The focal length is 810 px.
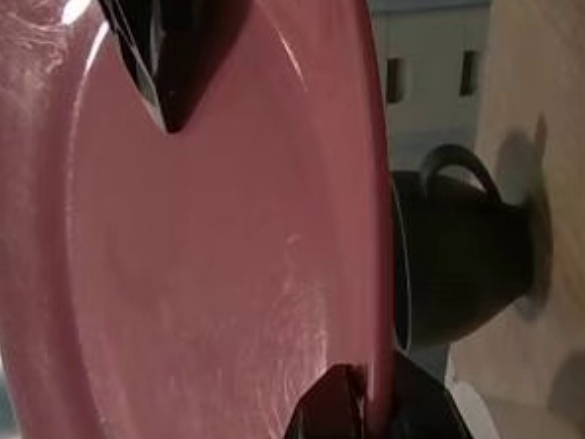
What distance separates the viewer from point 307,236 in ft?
0.42

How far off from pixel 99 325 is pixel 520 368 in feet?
0.95

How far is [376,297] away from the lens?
0.290ft

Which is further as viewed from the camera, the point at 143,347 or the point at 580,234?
the point at 580,234

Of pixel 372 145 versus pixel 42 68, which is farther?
pixel 42 68

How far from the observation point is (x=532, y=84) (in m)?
0.38

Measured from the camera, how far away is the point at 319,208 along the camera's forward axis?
0.408 feet

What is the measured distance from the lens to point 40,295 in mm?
225

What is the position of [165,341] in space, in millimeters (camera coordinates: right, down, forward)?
(-28, 27, 179)

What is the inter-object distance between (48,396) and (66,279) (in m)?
0.03

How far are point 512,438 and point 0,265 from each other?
185 millimetres

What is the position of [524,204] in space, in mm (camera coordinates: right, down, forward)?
(117, -7, 408)

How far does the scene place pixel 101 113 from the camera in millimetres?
201

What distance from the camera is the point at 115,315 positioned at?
20.1 cm

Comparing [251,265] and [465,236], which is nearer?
[251,265]

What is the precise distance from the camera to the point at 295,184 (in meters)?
0.13

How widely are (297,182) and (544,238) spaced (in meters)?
0.27

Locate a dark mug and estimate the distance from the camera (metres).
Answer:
(459, 240), 0.365 metres
